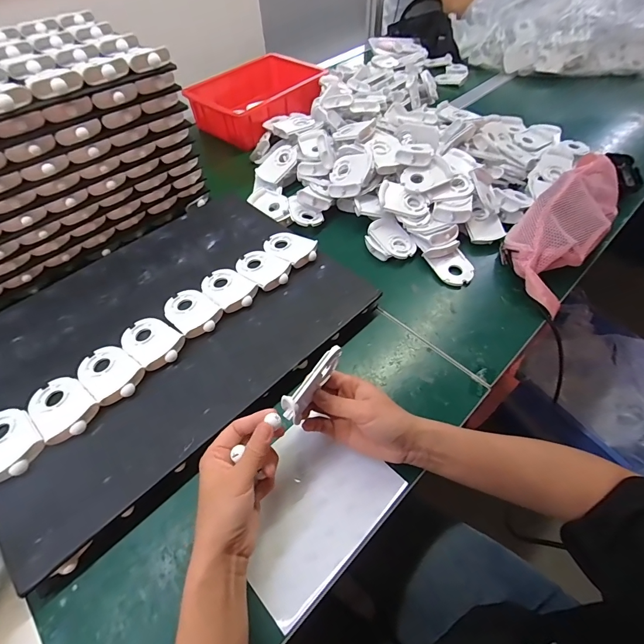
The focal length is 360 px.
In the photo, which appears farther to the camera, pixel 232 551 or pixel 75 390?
pixel 75 390

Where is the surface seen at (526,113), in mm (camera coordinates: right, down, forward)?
(597, -607, 1044)

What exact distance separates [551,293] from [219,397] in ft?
1.541

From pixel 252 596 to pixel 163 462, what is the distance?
6.09 inches

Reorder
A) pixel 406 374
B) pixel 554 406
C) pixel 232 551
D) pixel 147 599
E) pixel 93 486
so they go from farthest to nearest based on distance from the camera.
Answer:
pixel 554 406, pixel 406 374, pixel 93 486, pixel 147 599, pixel 232 551

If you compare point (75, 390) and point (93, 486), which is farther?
point (75, 390)

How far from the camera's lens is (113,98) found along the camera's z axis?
1.525ft

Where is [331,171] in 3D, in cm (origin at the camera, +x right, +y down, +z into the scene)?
(1.8, -27.4, 65.0)

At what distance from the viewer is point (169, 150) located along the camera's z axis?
1.868ft

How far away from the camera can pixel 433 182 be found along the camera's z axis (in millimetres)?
589

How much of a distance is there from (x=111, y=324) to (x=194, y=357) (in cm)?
13.4

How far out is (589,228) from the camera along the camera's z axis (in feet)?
1.702

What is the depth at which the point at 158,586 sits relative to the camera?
0.338 m

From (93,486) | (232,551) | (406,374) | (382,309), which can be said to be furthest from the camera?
(382,309)

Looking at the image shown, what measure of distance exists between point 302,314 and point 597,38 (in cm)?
113.7

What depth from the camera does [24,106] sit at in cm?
42.0

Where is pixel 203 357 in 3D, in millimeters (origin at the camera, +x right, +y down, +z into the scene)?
(-151, 45, 455)

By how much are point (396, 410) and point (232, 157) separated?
0.789 m

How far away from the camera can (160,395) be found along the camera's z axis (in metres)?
0.423

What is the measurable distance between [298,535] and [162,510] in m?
0.147

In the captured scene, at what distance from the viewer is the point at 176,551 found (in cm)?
35.5

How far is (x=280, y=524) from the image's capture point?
0.367 meters

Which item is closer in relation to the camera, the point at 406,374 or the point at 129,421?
the point at 129,421
